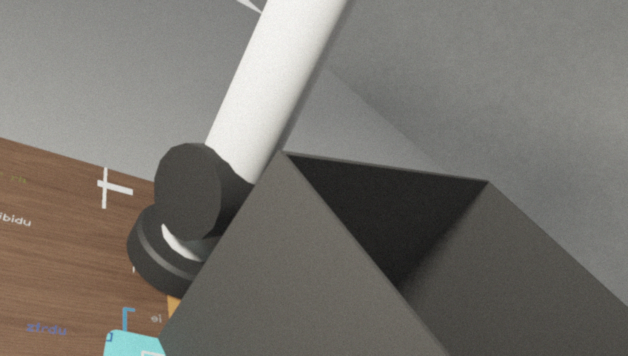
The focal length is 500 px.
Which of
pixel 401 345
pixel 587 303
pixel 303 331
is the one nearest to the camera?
pixel 401 345

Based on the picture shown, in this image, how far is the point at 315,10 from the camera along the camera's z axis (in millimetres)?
413

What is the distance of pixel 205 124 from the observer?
2.269 m

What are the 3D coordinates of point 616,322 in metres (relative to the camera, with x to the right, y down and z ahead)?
(0.340, 0.162, 0.565)

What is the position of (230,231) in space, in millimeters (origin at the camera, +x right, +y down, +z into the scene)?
(-66, 43, 399)

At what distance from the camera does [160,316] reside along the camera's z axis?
0.478 metres

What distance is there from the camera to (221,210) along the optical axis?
449 millimetres

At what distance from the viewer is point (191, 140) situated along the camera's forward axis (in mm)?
2078

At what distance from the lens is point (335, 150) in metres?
2.947

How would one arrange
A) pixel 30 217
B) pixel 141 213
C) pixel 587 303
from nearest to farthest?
pixel 30 217
pixel 141 213
pixel 587 303

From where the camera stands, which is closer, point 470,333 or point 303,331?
point 303,331

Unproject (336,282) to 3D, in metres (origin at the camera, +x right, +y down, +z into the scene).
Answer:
(0.015, 0.068, 0.328)

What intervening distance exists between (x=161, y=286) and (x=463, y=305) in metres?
0.404

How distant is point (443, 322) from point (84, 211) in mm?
483

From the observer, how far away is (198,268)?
0.505 m

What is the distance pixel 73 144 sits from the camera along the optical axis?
1.623 m

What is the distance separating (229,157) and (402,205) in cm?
20.5

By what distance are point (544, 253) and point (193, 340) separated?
43.4 cm

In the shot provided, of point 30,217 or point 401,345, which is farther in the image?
point 30,217

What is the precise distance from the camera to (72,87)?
188.9cm

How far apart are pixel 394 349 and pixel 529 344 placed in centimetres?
40.6

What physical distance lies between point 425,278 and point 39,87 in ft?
5.288

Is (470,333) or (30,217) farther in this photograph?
(470,333)
